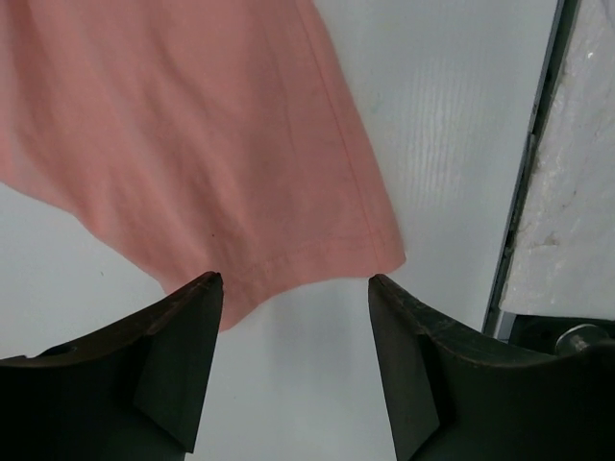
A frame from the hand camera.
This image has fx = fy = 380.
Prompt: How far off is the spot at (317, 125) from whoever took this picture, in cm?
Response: 18.3 centimetres

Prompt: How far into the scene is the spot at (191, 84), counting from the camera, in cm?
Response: 17.6 centimetres

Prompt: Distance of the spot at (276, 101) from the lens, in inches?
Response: 7.0 inches

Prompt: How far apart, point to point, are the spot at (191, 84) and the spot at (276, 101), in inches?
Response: 1.6 inches

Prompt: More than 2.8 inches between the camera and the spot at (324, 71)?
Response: Yes

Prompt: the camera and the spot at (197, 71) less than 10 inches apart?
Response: Yes

